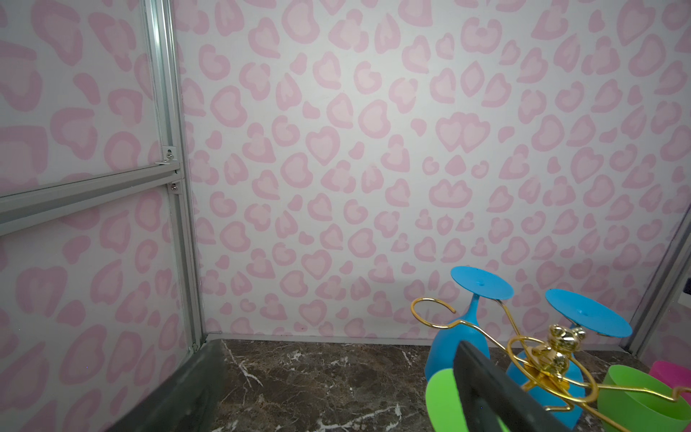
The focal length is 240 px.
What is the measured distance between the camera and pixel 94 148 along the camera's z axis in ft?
1.119

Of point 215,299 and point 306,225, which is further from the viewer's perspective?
point 215,299

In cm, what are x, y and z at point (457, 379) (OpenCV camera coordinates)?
(4.6, 5.8, 9.1)

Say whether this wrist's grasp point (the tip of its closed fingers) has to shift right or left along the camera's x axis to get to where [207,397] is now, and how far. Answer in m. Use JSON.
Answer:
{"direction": "left", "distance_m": 0.043}

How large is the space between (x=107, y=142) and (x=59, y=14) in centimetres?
14.3

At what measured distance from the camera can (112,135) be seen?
369mm

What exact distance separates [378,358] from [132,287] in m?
0.526

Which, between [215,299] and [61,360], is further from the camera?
[215,299]

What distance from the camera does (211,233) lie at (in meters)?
0.562

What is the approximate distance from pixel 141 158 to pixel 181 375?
482 millimetres

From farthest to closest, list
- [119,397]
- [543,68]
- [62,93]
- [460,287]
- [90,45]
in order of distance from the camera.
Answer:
[460,287]
[543,68]
[119,397]
[90,45]
[62,93]

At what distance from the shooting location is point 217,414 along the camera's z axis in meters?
0.442

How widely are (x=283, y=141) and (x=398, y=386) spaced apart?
550mm

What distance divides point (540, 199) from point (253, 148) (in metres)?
0.676

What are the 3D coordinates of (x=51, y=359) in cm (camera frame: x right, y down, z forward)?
(-35.9, 16.9, 30.3)

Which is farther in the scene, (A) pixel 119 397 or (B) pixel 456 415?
(A) pixel 119 397

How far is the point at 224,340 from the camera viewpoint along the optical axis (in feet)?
1.964

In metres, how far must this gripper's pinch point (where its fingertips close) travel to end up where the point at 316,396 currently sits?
0.490

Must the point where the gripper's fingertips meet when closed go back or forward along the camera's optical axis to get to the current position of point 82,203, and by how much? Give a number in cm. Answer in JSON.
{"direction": "forward", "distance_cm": 19.8}

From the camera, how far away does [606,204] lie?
583 millimetres

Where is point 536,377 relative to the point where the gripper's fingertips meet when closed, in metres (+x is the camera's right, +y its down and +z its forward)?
(0.192, 0.093, 0.136)

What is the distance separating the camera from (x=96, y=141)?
0.344 m

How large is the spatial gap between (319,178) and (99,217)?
0.370 m

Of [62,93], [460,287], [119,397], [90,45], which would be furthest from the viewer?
[460,287]

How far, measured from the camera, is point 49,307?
29.8 centimetres

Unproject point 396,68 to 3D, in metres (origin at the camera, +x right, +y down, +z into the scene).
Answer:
(0.123, -0.280, 0.490)

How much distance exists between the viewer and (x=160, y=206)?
484 mm
